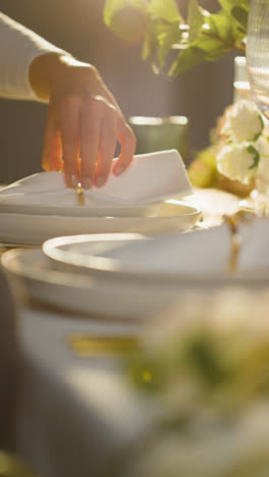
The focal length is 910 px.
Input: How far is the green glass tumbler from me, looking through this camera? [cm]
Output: 147.1 cm
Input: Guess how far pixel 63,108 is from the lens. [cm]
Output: 105.8 cm
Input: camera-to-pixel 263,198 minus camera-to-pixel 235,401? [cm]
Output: 52.8 cm
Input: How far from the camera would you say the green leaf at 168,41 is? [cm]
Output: 118.3 cm
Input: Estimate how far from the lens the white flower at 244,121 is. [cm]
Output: 110.9 cm
